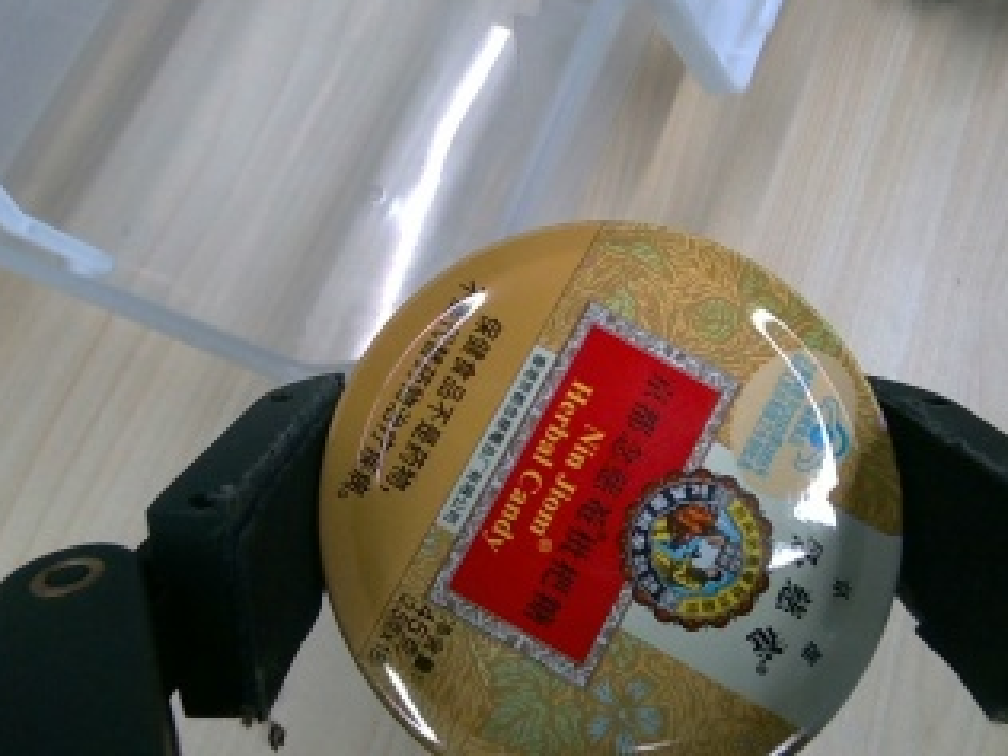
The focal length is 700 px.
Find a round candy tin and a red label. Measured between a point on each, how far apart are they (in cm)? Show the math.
Round candy tin: pixel (614, 508), depth ≈ 7.8 cm
Red label: pixel (626, 413), depth ≈ 7.9 cm
Difference across the image ≈ 1.1 cm
Depth difference = 7.9 − 7.8 = 0.1 cm
Distance = √(difference across the image² + depth difference²) = √(1.1² + 0.1²) = 1.1 cm
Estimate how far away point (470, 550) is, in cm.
7.7
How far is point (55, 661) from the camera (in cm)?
5.3
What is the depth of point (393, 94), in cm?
26.6
